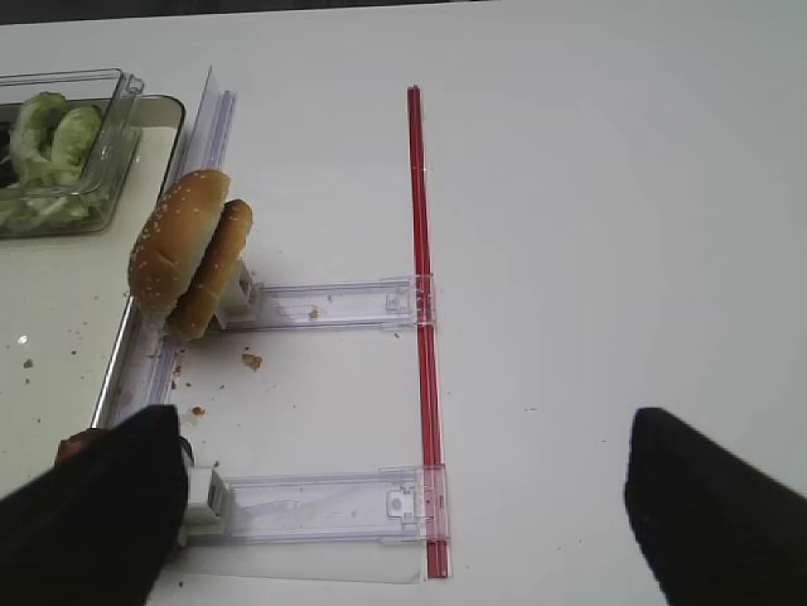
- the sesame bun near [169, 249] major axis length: 0.09 m
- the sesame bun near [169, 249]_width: 0.04 m
